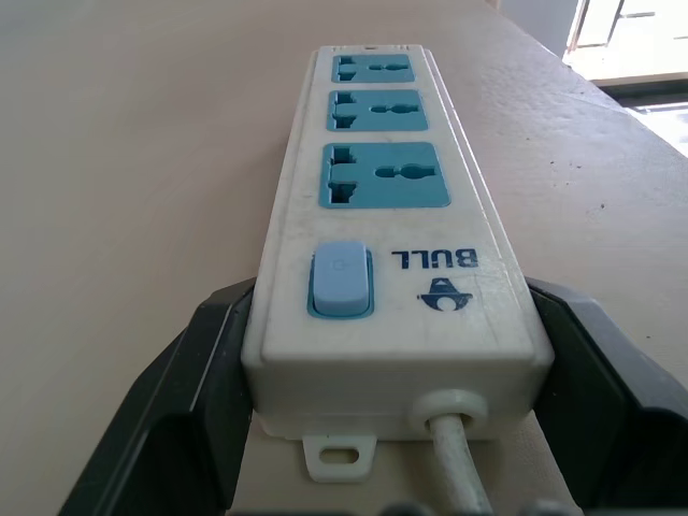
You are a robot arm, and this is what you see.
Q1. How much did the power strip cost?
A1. Can't tell from the photo.

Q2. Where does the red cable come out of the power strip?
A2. The cable is white, not red; it comes out of the near end.

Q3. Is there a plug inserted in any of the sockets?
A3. No, all of the sockets are empty.

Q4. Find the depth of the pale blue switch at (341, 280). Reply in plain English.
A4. About 0.08 m from the camera.

